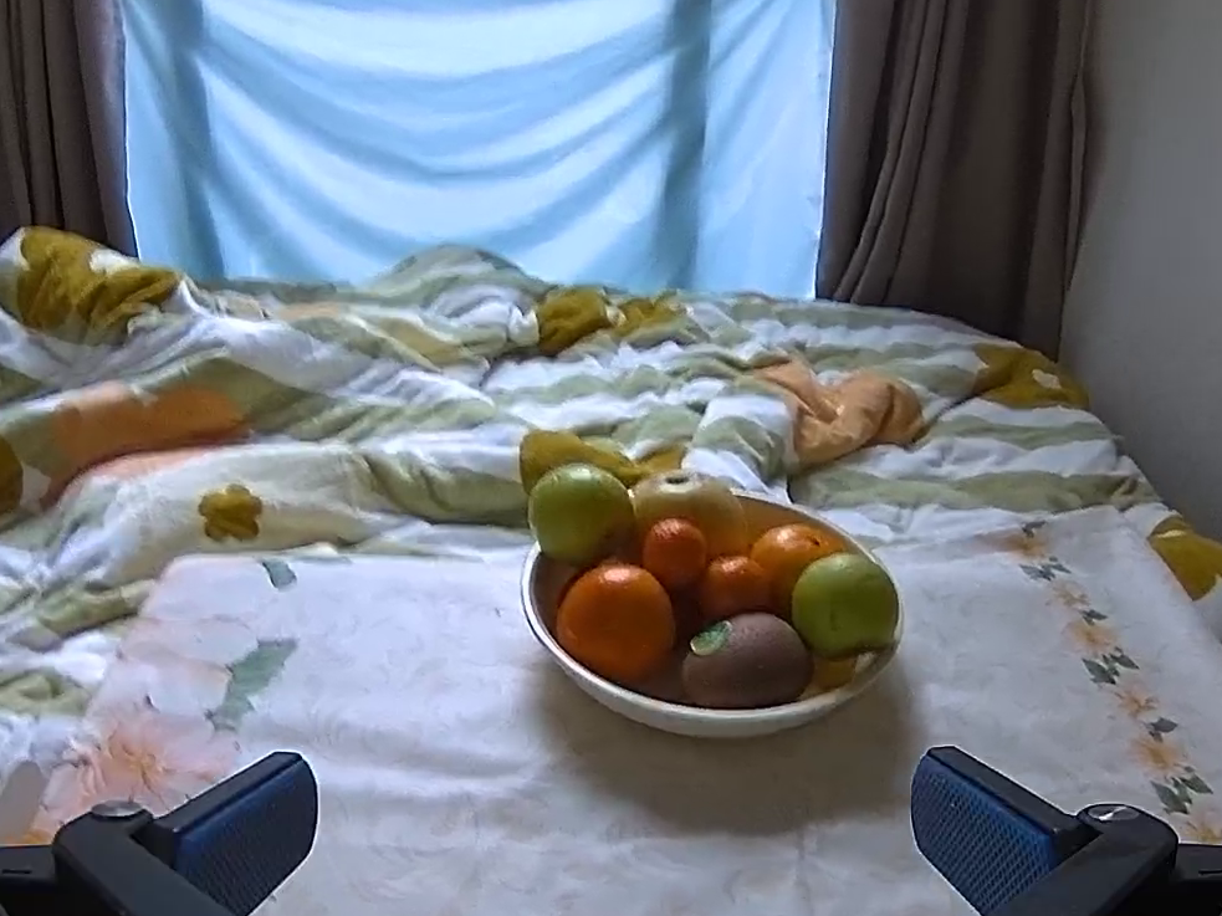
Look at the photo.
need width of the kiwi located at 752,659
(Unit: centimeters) ~6.1 centimeters
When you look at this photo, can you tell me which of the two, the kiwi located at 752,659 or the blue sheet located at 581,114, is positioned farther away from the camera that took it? the blue sheet
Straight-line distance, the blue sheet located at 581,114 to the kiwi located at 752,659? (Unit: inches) ~53.6 inches
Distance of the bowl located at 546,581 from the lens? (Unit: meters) ~0.484 meters
